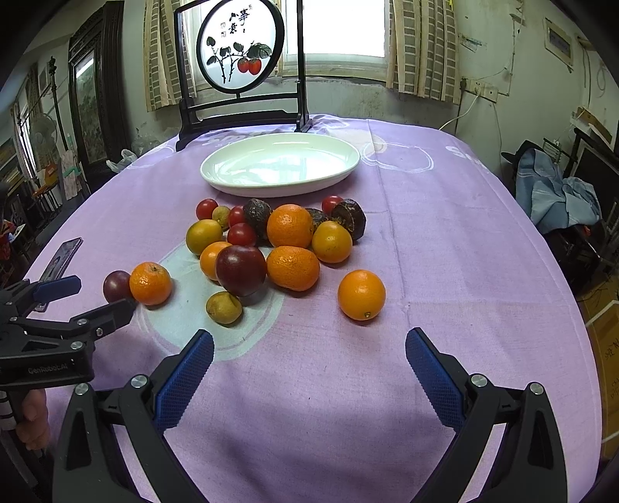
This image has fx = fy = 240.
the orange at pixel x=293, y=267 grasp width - 43 mm
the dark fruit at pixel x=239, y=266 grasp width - 40 mm
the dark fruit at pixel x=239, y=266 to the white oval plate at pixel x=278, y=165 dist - 272 mm
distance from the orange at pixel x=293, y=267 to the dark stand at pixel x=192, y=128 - 645 mm
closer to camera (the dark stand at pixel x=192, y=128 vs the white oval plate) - The white oval plate
